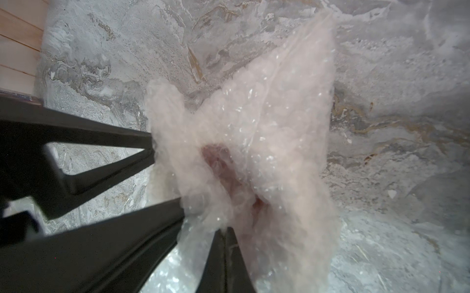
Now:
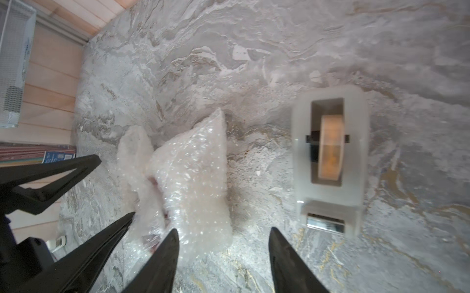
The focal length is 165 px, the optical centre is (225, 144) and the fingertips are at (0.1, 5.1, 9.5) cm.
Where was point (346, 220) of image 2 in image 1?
out of view
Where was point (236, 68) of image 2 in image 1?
[364, 14]
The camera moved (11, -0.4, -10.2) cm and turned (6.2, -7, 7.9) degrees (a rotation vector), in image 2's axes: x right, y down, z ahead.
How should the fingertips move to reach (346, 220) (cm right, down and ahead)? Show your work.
Match in image 1: out of view, so can't triangulate
Estimated depth ≈ 12.8 cm
Right of the camera ≈ 9.5 cm
Down from the camera ≈ 5.6 cm
From the fingertips = (right, down, depth) - fingertips = (9.5, 5.6, 12.8) - (0.1, 5.1, 9.5) = (9.4, 0.5, 3.3) cm
Between the fingers? no
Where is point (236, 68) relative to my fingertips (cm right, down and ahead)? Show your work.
Match in image 1: (364, 14)
Lens distortion: small
Corrected for the turn = (364, 14) rotated by (-6.2, 7, -7.9) degrees = (369, 10)
Parallax in x = 369 - 236 = 133 px
Pixels from centre = 369 - 225 = 144 px
Depth = (focal length × move right - pixels from centre × move ahead) / parallax = (165 × 11 - 144 × (-10.2)) / 133 = (1815 - (-1468.8)) / 133 = 3283.8 / 133 = 24.7 cm
Right of the camera ≈ 1.7 cm
Down from the camera ≈ -10.6 cm
From the fingertips = (right, down, depth) - fingertips = (1.7, -10.6, 24.7) - (0.1, 5.1, 9.5) = (1.6, -15.7, 15.2) cm
Between the fingers? no
